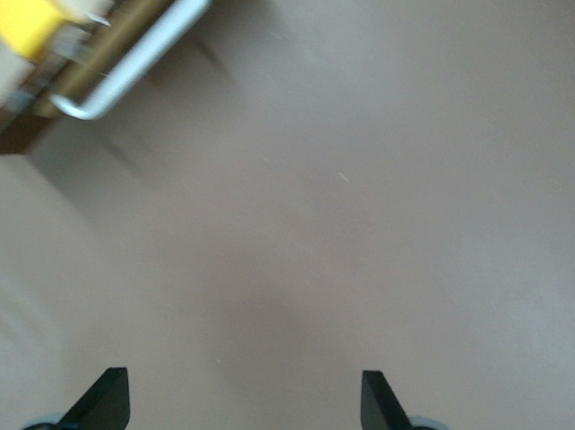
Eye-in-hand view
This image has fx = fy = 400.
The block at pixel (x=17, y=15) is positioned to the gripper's left.
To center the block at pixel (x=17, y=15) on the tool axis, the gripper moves 20.8 centimeters left and 22.7 centimeters up.
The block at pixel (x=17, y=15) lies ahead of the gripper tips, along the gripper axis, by 20.3 centimeters.
